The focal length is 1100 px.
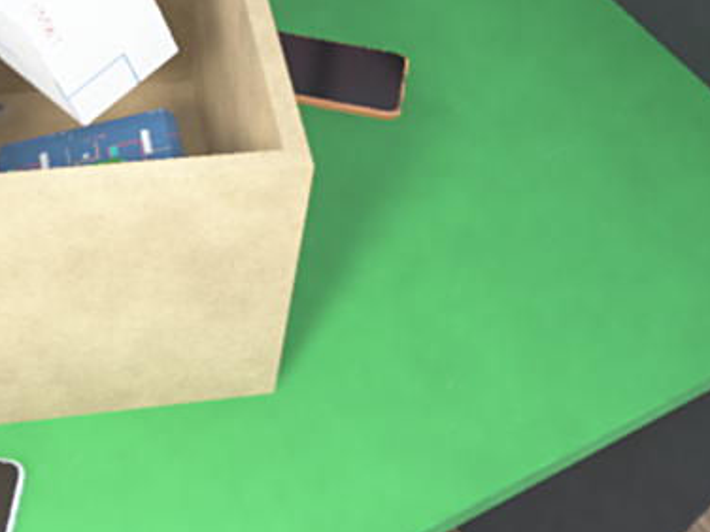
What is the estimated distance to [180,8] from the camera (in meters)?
0.81

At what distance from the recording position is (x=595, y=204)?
85.5 centimetres

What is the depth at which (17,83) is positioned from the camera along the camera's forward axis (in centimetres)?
82.7

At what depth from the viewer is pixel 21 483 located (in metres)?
0.64

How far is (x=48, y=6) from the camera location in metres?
0.53
